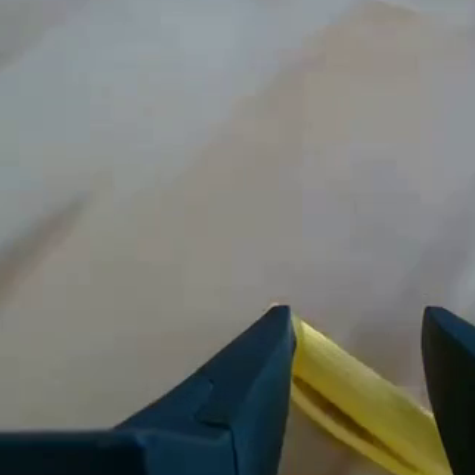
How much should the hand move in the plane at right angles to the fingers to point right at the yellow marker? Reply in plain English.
For a straight-on approach to the yellow marker, shift the end effector 10 mm to the right and 20 mm down.
